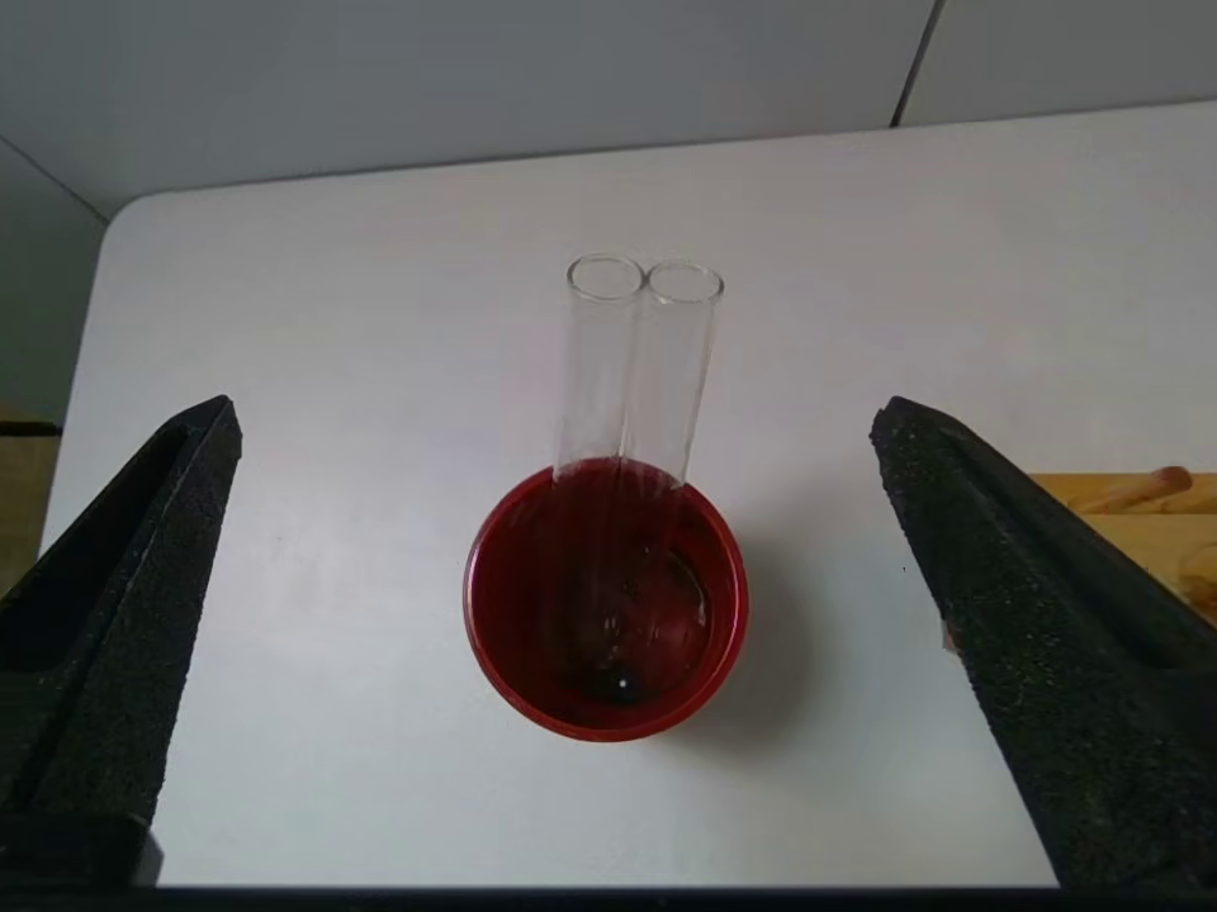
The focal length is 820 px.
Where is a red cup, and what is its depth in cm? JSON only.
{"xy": [514, 568], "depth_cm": 27.4}
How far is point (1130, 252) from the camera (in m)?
0.322
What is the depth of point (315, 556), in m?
0.362
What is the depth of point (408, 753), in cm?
32.9
